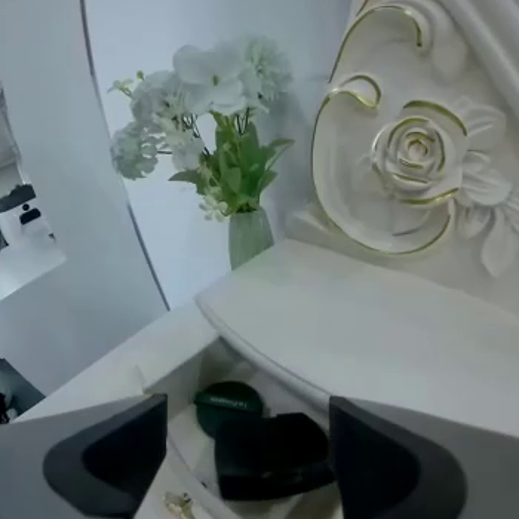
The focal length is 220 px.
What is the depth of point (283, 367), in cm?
12.0
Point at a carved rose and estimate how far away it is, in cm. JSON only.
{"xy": [415, 156], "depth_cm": 10.4}
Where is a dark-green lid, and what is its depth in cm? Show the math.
Location: (226, 402)
Edge pixels: (197, 418), (256, 391)
Span in pixels = √((256 − 197)² + (418 − 391)²) = 65 px
Real span ≈ 5.3 cm
Depth = focal length × real span / span in pixels = 220 × 5.3 / 65 = 17.9 cm
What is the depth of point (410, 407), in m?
0.087
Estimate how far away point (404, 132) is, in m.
0.104
